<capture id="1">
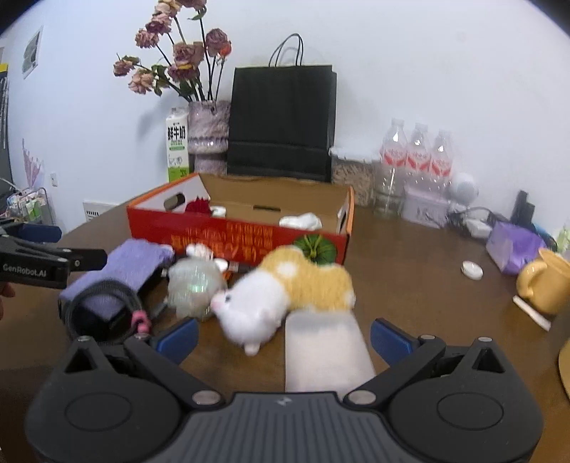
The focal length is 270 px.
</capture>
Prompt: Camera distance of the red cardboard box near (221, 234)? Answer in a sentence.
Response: Measured from the camera, the red cardboard box near (221, 234) is 33.0 centimeters away.

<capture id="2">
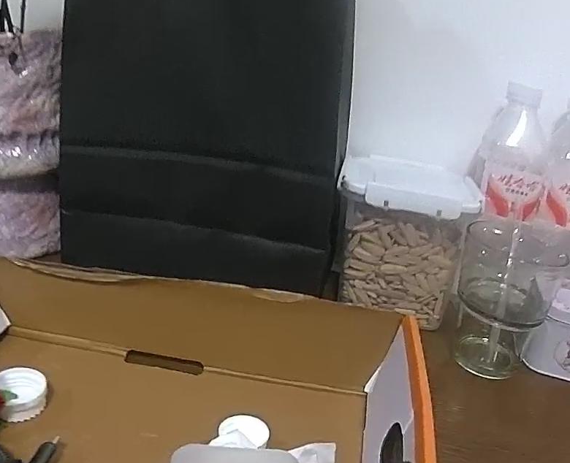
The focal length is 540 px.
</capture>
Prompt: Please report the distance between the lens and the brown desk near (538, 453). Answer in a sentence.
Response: The distance between the lens and the brown desk near (538, 453) is 33.2 centimeters.

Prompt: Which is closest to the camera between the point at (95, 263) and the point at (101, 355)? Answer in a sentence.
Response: The point at (95, 263) and the point at (101, 355) differ in depth, and the closer of them is the point at (101, 355).

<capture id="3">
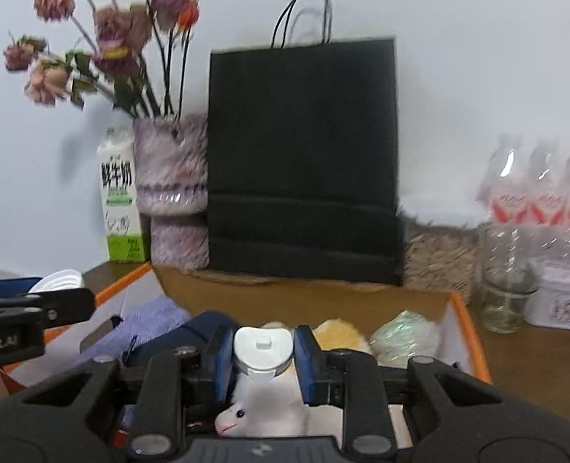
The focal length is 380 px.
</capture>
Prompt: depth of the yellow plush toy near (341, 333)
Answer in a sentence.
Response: The yellow plush toy near (341, 333) sits 29.1 centimeters from the camera.

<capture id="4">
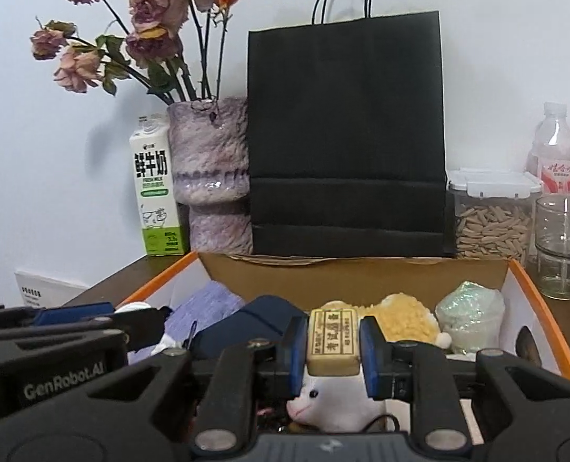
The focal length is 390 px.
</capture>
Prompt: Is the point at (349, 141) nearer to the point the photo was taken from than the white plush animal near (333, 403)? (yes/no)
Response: No.

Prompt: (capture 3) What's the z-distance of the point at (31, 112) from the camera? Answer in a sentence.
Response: Relative to the camera, the point at (31, 112) sits at a depth of 75.8 centimeters.

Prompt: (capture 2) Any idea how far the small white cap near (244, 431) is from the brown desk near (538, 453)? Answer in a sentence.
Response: The distance of the small white cap near (244, 431) from the brown desk near (538, 453) is about 21.1 centimeters.

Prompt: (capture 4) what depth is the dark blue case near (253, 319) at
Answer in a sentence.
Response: The distance between the lens and the dark blue case near (253, 319) is 30.0 centimeters.

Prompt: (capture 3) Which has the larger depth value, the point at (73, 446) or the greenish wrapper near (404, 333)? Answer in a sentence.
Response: Comparing how far the point at (73, 446) and the greenish wrapper near (404, 333) are from the camera, the farther is the greenish wrapper near (404, 333).

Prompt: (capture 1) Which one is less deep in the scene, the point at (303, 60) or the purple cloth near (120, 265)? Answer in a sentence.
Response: Weighing the point at (303, 60) against the purple cloth near (120, 265) for camera distance, the nearer is the purple cloth near (120, 265).

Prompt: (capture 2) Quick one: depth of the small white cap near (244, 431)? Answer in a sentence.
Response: The small white cap near (244, 431) is at a depth of 31.2 centimeters.

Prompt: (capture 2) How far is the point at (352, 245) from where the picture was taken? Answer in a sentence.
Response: Seen from the camera, the point at (352, 245) lies at a depth of 45.9 centimeters.

